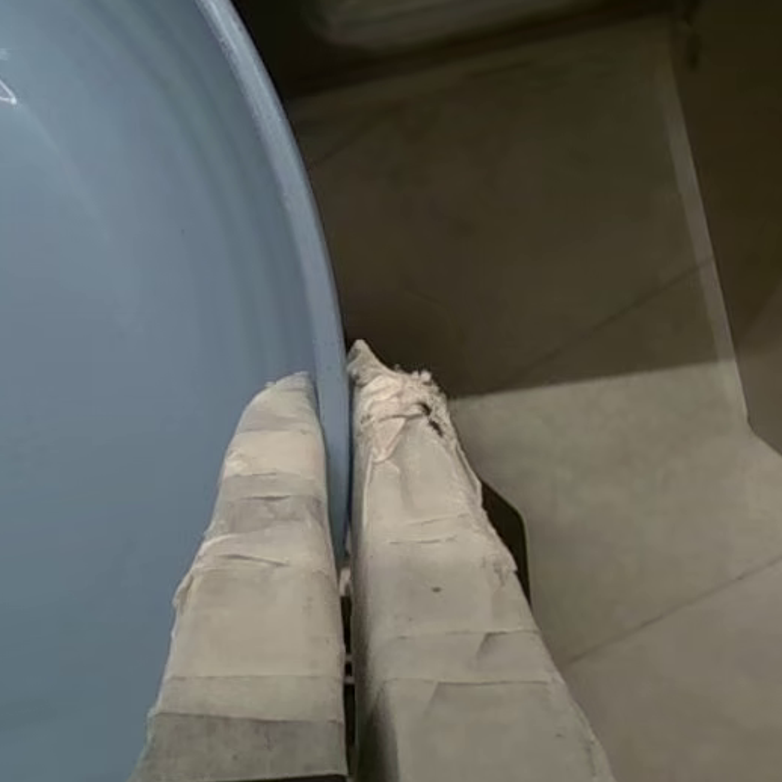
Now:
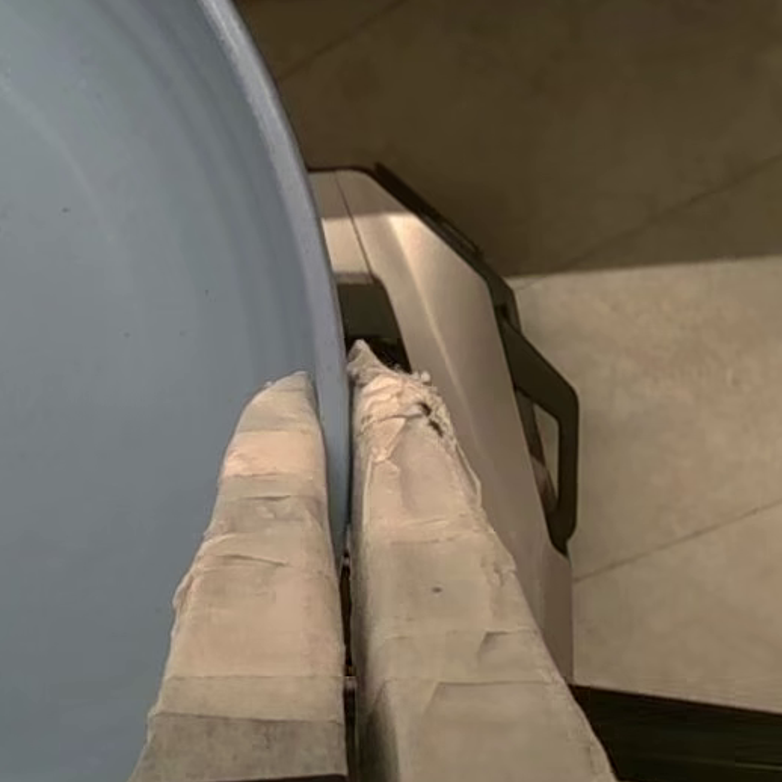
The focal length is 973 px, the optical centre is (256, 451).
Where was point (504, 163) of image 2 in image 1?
[434, 297]
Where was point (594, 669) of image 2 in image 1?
hidden
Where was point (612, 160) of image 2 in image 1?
[531, 289]
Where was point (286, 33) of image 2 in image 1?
hidden
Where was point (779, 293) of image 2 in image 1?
[695, 398]
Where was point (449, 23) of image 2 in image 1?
[371, 175]
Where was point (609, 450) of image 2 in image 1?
[556, 552]
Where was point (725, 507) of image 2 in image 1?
[668, 598]
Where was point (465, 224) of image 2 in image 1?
[403, 353]
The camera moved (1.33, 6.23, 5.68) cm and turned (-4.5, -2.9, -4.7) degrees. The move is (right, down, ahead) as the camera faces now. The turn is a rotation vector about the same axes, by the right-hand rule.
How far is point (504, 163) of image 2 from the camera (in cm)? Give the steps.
Same point in image 1: (434, 297)
Lens distortion: small
With the camera's turn undone = (434, 297) rotated by (4.5, 2.9, 4.7) degrees = (504, 233)
Shift in y = 233 - 163 = 70 px
Pixels from centre = 233 - 451 = -218 px
Depth = (focal length × move down - pixels from centre × move ahead) / shift = (973 × 6.23 - (-218) × 5.68) / 70 = (6061.79 - (-1238.24)) / 70 = 7300.03 / 70 = 104.3 cm
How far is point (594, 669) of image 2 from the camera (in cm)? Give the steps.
Same point in image 1: hidden, so can't triangulate
Estimated depth ≈ 114.9 cm
